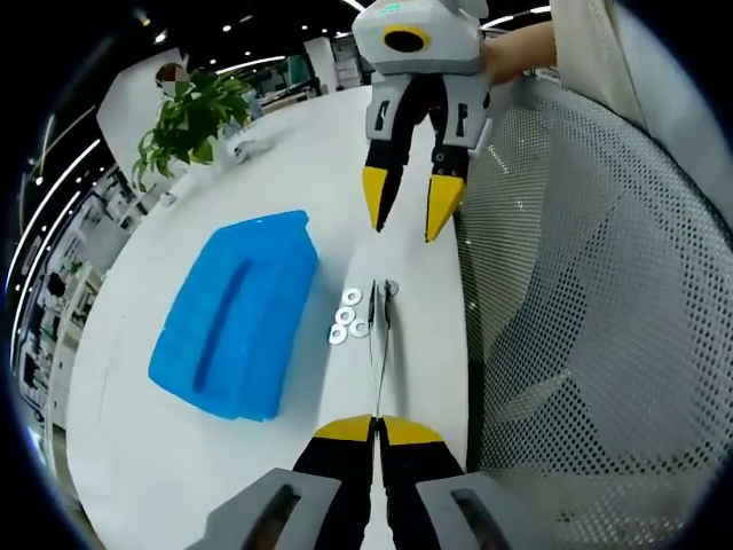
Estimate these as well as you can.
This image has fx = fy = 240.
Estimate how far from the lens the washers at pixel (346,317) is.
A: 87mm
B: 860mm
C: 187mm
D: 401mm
C
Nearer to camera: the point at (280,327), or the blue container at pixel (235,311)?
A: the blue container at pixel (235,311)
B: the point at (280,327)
B
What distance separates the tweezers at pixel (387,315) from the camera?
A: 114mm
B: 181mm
B
